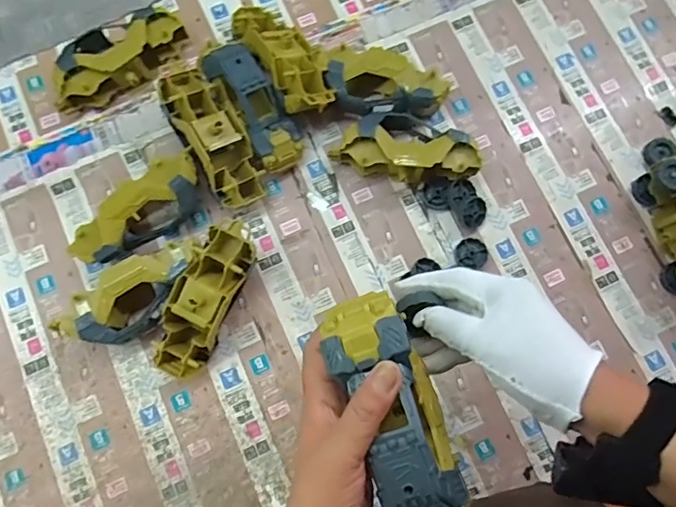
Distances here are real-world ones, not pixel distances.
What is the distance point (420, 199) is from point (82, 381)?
44.3 centimetres

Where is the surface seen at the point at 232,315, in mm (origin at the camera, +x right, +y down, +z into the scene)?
(-122, 73, 597)

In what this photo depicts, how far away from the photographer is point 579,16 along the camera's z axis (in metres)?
0.65

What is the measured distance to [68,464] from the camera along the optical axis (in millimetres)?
574

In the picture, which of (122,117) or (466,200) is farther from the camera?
(122,117)

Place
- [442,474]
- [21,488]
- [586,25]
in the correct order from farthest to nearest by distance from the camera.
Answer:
[586,25]
[21,488]
[442,474]

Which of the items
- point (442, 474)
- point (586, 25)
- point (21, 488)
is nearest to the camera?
point (442, 474)

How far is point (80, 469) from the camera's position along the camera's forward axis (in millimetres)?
573

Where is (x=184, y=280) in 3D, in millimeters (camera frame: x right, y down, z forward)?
(-160, 28, 541)

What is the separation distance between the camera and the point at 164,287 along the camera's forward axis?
0.55 m

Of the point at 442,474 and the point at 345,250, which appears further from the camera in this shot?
the point at 345,250

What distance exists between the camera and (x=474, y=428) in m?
0.56

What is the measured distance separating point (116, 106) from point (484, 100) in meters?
0.47

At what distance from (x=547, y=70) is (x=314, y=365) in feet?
1.68

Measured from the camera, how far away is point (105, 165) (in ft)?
2.09

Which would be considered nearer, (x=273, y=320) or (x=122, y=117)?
(x=273, y=320)

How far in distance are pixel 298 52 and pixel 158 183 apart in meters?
0.22

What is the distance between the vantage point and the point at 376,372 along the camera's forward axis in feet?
1.04

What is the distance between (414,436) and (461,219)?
0.33 m

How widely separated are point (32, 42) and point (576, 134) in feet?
2.32

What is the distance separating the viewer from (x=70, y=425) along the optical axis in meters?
0.58

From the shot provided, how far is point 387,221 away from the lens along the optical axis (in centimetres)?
61.2

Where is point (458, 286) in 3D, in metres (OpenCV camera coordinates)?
(0.088, 0.024, 0.362)
